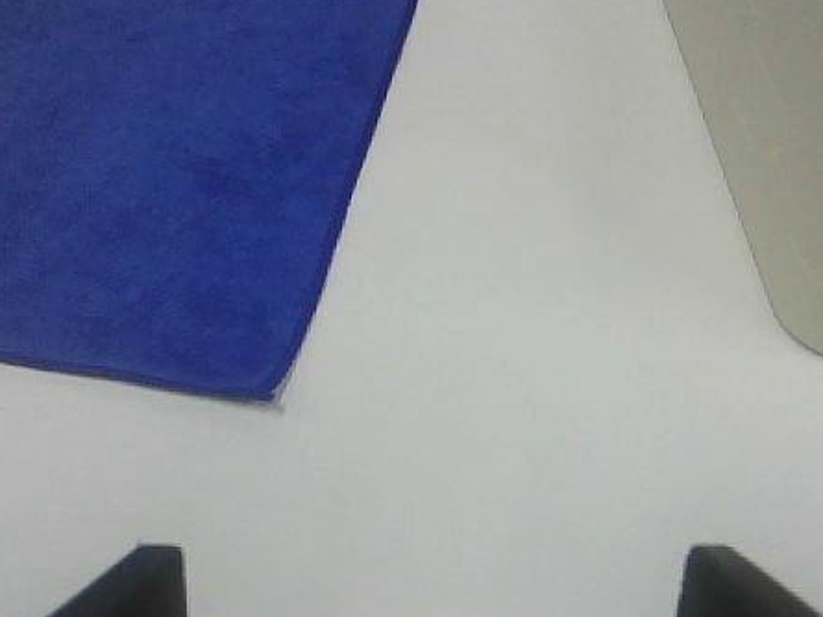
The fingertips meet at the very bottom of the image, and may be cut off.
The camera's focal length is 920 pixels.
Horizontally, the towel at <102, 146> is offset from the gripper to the left.
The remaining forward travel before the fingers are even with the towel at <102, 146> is 367 mm.
